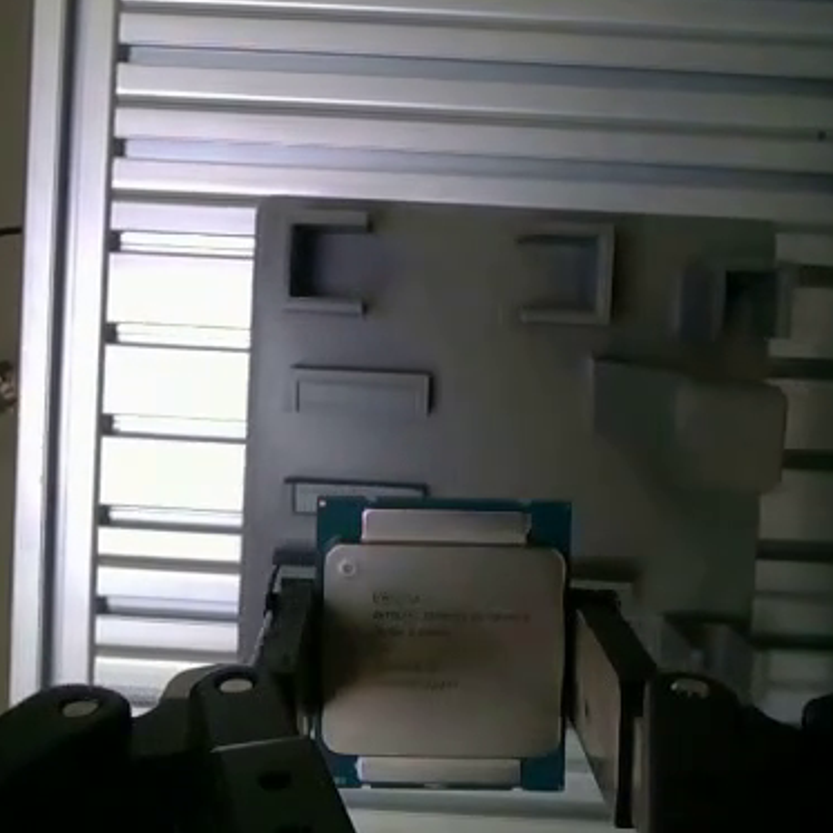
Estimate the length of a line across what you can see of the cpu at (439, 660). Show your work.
Physical size: about 5.0 cm
Edges: (436, 785), (444, 504)
Size in the image = sqrt((444 - 436)^2 + (785 - 504)^2) = 281 px
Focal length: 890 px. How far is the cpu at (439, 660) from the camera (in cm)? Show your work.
Depth = focal length * physical size / size in the image = 890 * 5.0 / 281 = 15.8 cm
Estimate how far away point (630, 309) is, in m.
0.369
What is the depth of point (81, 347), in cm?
37.9
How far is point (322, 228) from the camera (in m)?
0.356
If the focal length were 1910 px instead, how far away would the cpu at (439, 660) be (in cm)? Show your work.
Depth = focal length * physical size / size in the image = 1910 * 5.0 / 281 = 34.0 cm
